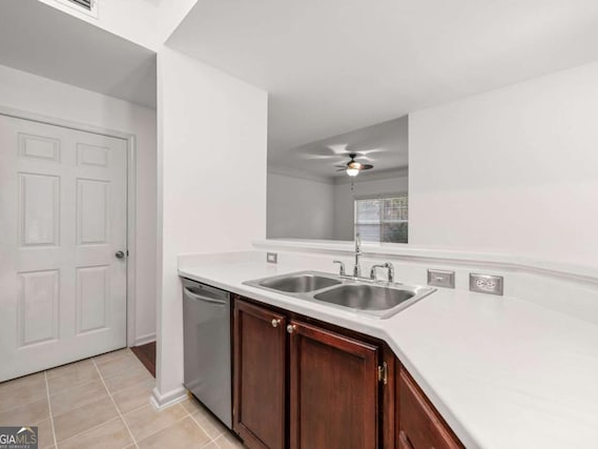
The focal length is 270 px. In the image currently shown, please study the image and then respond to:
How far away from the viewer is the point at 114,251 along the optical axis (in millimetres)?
2577

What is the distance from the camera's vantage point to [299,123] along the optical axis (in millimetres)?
3269

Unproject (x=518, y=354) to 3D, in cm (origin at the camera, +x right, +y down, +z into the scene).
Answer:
(59, 35, 70)

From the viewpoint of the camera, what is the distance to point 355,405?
939 millimetres

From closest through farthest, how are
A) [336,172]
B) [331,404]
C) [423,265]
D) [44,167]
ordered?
1. [331,404]
2. [423,265]
3. [44,167]
4. [336,172]

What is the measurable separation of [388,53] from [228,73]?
122cm

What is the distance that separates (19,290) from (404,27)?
10.8 ft

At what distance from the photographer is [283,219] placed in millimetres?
6186

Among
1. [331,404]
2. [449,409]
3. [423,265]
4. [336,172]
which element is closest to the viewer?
[449,409]

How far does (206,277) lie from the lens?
163 cm

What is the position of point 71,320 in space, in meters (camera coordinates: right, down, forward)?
(-1.92, 0.81, 2.36)

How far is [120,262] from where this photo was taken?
261 centimetres

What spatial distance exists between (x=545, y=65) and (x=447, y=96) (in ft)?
2.21

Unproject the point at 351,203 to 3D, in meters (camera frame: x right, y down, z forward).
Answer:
(1.37, -0.54, 6.95)

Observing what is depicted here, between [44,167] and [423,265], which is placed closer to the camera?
[423,265]

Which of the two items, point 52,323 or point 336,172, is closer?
point 52,323

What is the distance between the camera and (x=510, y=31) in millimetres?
1585

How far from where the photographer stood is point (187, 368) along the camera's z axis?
1.82 m

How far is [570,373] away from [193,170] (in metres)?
2.09

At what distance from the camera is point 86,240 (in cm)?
244

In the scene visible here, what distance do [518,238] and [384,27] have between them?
1.91 meters

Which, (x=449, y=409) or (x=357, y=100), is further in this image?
(x=357, y=100)

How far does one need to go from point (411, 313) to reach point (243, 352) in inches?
34.3
